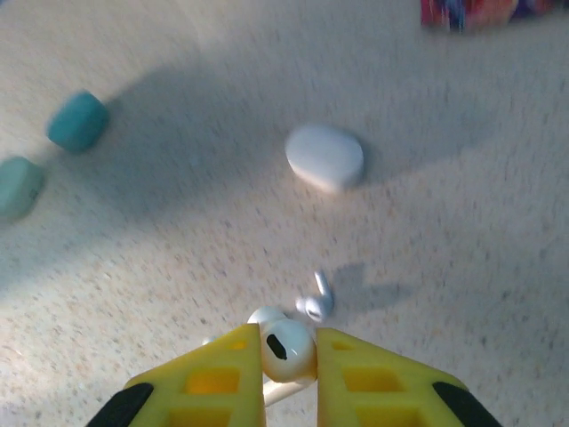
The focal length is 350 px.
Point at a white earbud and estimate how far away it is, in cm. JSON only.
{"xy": [286, 352], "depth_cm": 8.4}
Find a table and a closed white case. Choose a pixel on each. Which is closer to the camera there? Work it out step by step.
Table: pixel (462, 267), depth ≈ 22.4 cm
Closed white case: pixel (324, 157), depth ≈ 24.7 cm
Comparison: 22.4 < 24.7
Closer: table
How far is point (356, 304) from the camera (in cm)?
22.9
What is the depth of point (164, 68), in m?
0.362
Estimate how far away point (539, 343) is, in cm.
19.8
